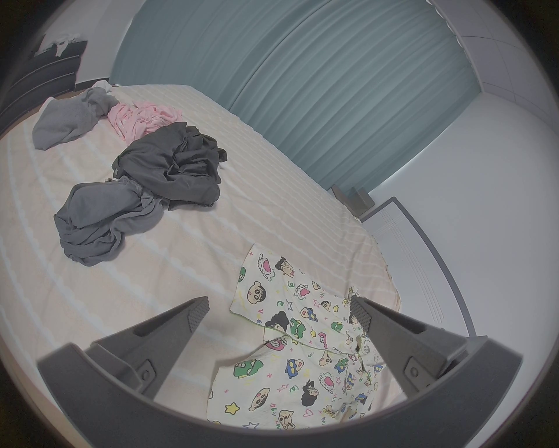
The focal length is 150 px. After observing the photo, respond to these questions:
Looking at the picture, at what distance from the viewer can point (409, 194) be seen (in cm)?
111.2

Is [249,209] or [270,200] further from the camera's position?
[270,200]

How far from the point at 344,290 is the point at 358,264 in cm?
23.6

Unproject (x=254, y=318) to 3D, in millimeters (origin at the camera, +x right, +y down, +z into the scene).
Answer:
(-47, 180, 258)

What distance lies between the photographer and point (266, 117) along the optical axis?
46.16 inches

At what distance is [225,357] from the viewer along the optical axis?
183 millimetres

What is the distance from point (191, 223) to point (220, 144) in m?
0.430

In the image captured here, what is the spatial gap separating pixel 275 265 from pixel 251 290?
0.097 meters

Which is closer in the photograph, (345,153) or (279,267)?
(279,267)

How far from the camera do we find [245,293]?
278 mm

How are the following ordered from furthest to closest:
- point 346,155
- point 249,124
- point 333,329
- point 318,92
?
point 346,155 > point 249,124 > point 318,92 > point 333,329

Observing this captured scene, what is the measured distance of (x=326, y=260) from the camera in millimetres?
571

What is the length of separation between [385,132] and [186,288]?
181.1 centimetres

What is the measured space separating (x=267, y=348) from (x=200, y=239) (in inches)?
9.84

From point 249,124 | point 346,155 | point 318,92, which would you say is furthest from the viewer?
point 346,155

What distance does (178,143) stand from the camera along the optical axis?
0.264 metres

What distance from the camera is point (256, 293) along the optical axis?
0.293m

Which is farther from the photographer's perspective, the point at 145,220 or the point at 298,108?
the point at 298,108

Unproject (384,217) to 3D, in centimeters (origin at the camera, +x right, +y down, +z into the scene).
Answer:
(98.0, -6.4, 122.2)

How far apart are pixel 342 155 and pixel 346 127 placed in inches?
10.91

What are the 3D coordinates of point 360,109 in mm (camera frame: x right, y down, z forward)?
(728, -1025, 1041)

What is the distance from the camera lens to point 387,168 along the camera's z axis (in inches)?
54.78

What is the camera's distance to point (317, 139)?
1.282m
